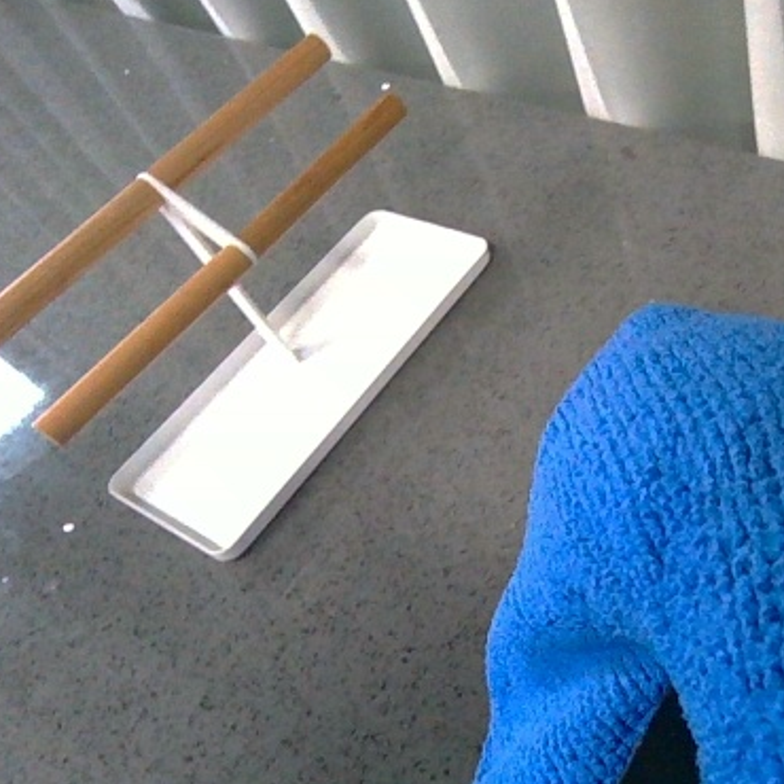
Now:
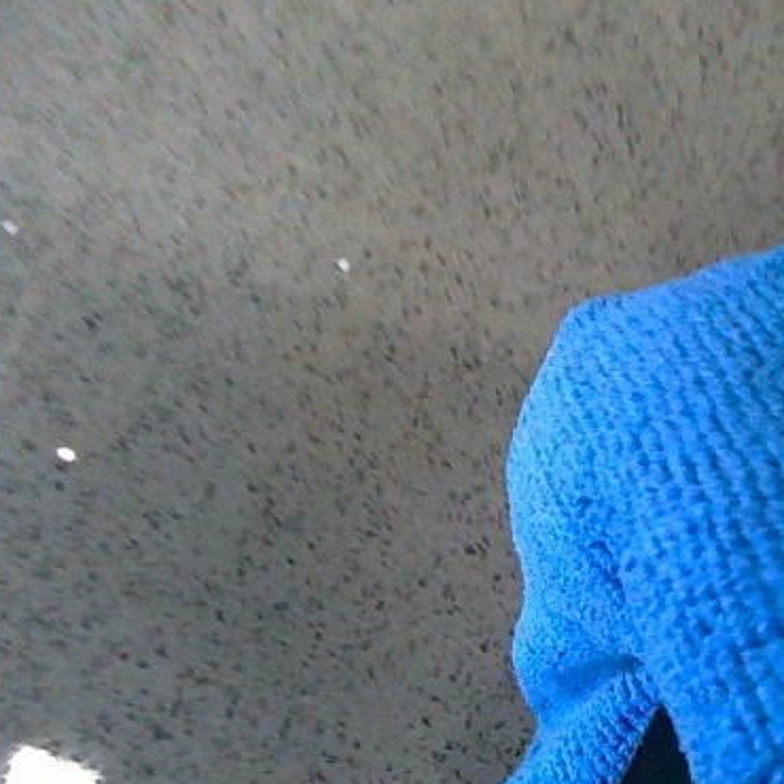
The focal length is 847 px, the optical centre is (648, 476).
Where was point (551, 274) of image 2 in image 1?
hidden
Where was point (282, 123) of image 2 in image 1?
hidden
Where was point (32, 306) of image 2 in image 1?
[412, 553]
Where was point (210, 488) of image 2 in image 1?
hidden
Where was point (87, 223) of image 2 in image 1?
[455, 514]
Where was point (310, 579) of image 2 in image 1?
hidden
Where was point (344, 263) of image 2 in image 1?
hidden
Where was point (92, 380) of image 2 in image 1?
[438, 602]
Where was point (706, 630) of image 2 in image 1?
moved
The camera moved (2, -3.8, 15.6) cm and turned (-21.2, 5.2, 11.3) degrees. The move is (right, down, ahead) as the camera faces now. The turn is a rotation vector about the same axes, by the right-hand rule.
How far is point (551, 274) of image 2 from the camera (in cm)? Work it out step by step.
Same point in image 1: hidden, so can't triangulate
Depth: about 21.7 cm
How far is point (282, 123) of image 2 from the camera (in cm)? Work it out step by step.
Same point in image 1: hidden, so can't triangulate
Depth: about 24.1 cm
